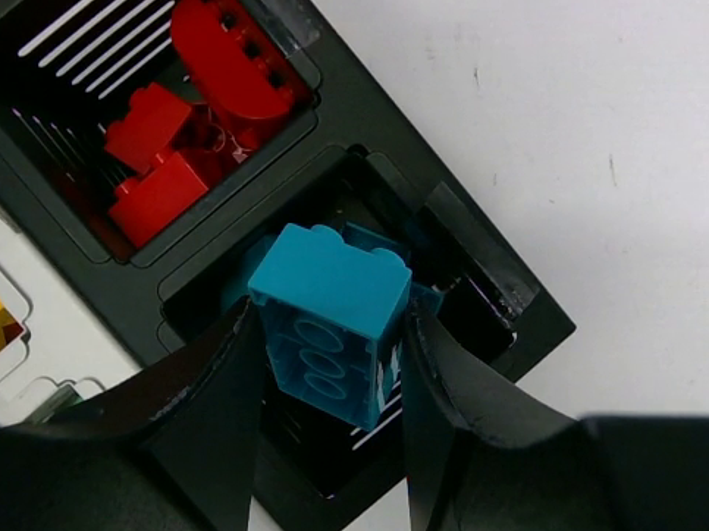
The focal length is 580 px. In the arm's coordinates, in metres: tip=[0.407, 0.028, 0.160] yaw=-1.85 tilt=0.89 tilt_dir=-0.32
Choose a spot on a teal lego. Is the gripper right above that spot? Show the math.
Teal lego: pixel (331, 286)
Where the gripper would land: (334, 306)
Offset right in the image ≈ -0.001 m
Offset up in the image ≈ 0.006 m
Image right, in the arm's axes = (cos(yaw), sin(yaw)) = (cos(-1.85), sin(-1.85)) = (-0.276, -0.961)
Image up, in the arm's axes = (-sin(yaw), cos(yaw)) = (0.961, -0.276)
Move = offset right · image right + offset up · image up = -0.001 · (-0.276, -0.961) + 0.006 · (0.961, -0.276) = (0.006, -0.001) m
Goal = tip + move = (0.407, 0.028) + (0.006, -0.001) = (0.413, 0.027) m
Distance to move = √(0.006² + (-0.001)²) = 0.006 m
Lined up (within 0.02 m)? 0.006 < 0.02, so yes
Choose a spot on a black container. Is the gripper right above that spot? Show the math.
Black container: pixel (367, 125)
Where the gripper would land: (334, 306)
Offset right in the image ≈ 0.009 m
Offset up in the image ≈ 0.051 m
Image right, in the arm's axes = (cos(yaw), sin(yaw)) = (cos(-1.85), sin(-1.85)) = (-0.276, -0.961)
Image up, in the arm's axes = (-sin(yaw), cos(yaw)) = (0.961, -0.276)
Move = offset right · image right + offset up · image up = 0.009 · (-0.276, -0.961) + 0.051 · (0.961, -0.276) = (0.047, -0.023) m
Goal = tip + move = (0.407, 0.028) + (0.047, -0.023) = (0.454, 0.005) m
Distance to move = √(0.047² + (-0.023)²) = 0.052 m
Lined up (within 0.02 m)? 0.052 ≥ 0.02, so no
